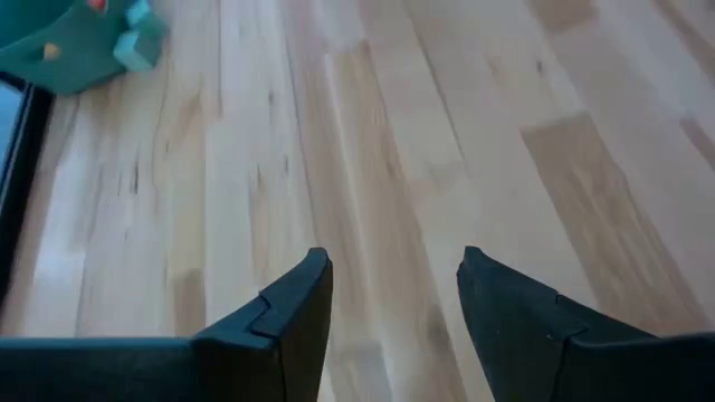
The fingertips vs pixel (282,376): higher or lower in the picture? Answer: higher
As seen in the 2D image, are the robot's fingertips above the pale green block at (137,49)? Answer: no
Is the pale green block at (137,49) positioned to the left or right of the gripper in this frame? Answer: left
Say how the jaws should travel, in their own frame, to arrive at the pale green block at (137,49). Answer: left by 10.3 inches, up by 3.2 inches and forward by 13.3 inches
